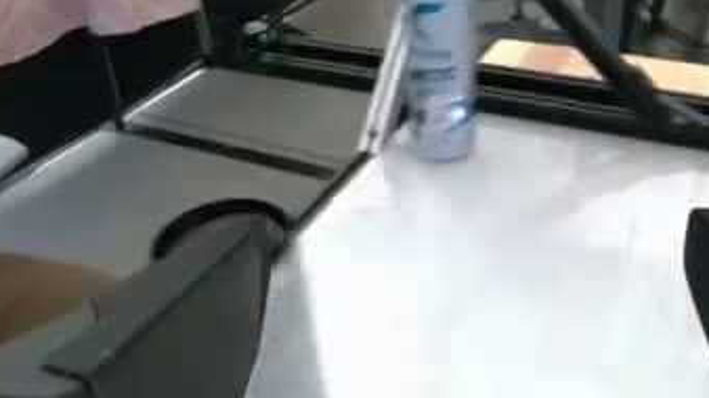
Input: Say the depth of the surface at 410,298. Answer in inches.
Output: 17.8 in.
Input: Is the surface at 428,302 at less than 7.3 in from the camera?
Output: No.
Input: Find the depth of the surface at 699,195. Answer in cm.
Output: 51.0 cm.
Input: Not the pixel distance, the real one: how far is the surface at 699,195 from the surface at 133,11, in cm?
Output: 218.5 cm.
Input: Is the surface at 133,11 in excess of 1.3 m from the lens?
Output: Yes.
